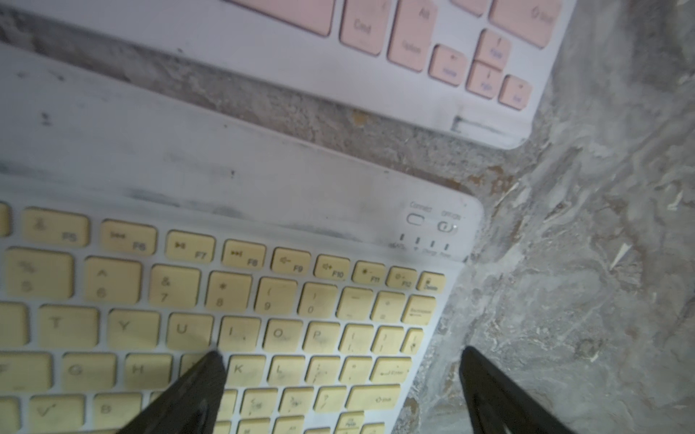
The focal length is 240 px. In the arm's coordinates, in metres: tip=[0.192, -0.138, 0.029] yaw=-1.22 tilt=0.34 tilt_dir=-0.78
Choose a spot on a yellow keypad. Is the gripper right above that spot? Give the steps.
Yellow keypad: pixel (189, 319)
Where the gripper would land: (333, 337)
Gap right in the picture ≈ -0.052 m
Gap up in the picture ≈ 0.021 m
Picture right, in the arm's axes = (cos(yaw), sin(yaw)) = (cos(-1.22), sin(-1.22)) = (0.344, -0.939)
Picture up, in the arm's axes = (-sin(yaw), cos(yaw)) = (0.939, 0.344)
Move = gap right × picture right + gap up × picture up = -0.052 × (0.344, -0.939) + 0.021 × (0.939, 0.344) = (0.002, 0.056) m
New position = tip + move = (0.192, -0.138) + (0.002, 0.056) = (0.194, -0.082) m
Distance to move = √(0.002² + 0.056²) = 0.056 m
Lined up (within 0.02 m)? 0.056 ≥ 0.02, so no
